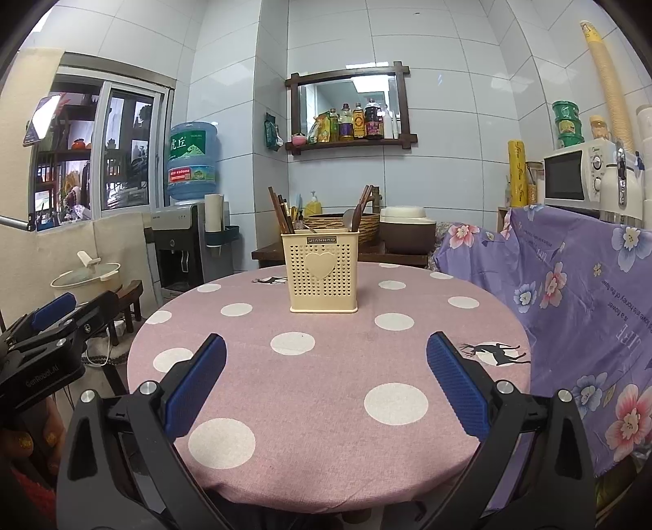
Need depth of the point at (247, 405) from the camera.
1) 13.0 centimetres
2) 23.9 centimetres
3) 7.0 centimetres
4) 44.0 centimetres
2)
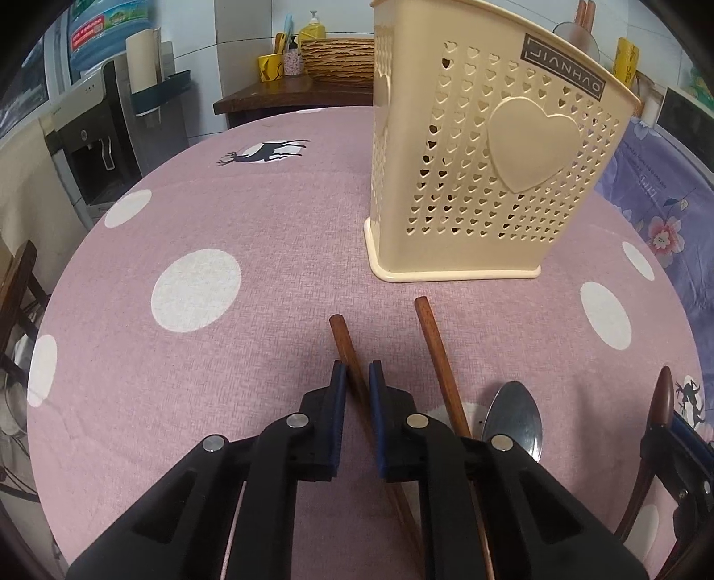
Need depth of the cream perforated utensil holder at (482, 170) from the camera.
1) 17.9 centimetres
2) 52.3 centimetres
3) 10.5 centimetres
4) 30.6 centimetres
3)
